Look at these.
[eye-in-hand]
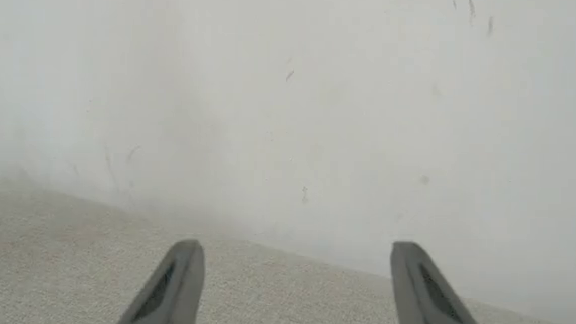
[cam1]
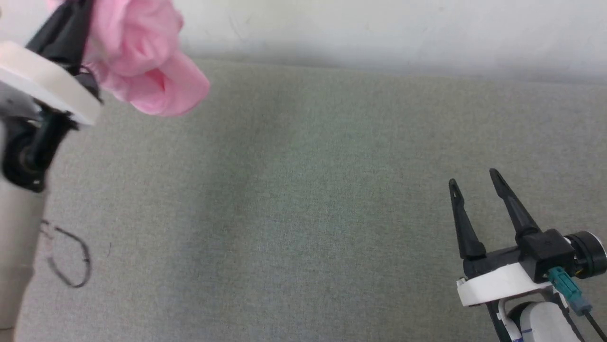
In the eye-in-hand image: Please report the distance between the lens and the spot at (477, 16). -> 43.6 cm
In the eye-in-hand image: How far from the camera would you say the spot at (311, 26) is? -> 49.5 cm
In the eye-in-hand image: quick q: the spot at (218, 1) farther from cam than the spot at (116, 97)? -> No
